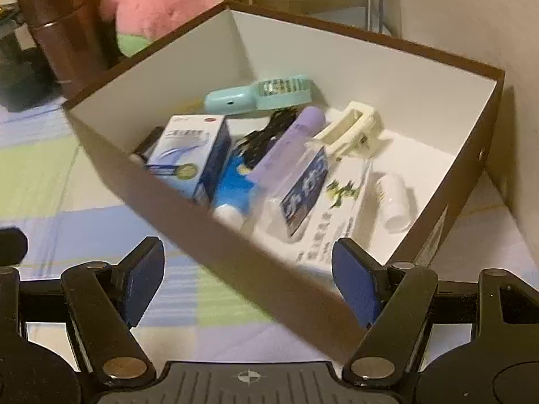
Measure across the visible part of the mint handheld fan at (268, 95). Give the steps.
True size: about 13.2 cm
Opposite edges: (204, 104), (314, 90)
Apparent size = sqrt((314 - 204)^2 + (104 - 90)^2) = 111 px
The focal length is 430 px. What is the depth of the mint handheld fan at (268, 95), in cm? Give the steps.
Depth = focal length * true size / apparent size = 430 * 13.2 / 111 = 51.1 cm
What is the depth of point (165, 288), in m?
0.357
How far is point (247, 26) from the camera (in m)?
0.507
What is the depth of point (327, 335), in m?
0.248
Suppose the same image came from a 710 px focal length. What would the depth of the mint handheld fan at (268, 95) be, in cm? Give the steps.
Depth = focal length * true size / apparent size = 710 * 13.2 / 111 = 84.4 cm
